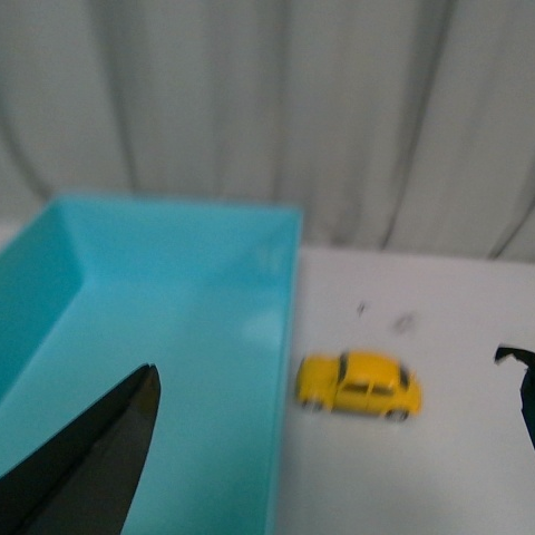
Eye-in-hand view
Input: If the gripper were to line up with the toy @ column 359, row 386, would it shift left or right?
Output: Right
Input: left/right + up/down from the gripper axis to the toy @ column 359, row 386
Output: Right 45 millimeters, then down 185 millimeters
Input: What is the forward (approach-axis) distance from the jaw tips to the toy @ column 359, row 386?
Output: Approximately 185 millimeters
